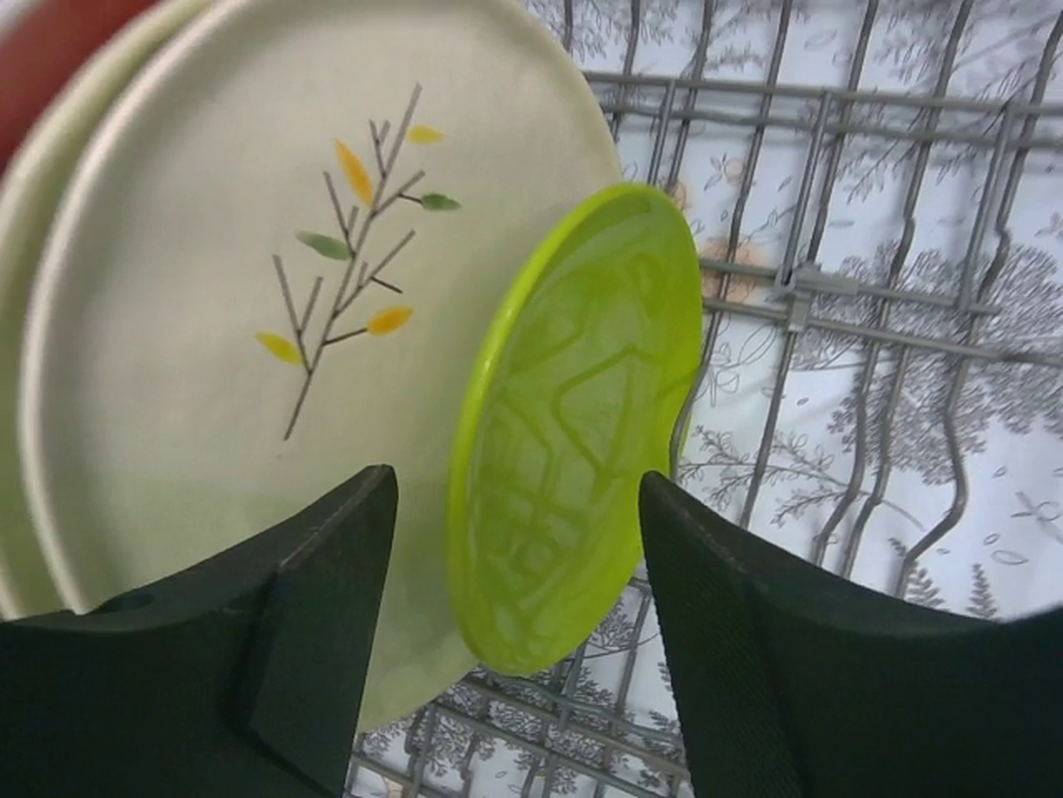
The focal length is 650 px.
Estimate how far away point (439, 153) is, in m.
0.171
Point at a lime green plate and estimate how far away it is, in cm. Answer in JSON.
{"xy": [519, 532], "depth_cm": 19.7}
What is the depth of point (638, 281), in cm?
21.4
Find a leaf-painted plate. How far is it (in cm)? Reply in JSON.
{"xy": [304, 215], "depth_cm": 14.4}
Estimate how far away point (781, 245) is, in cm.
25.3
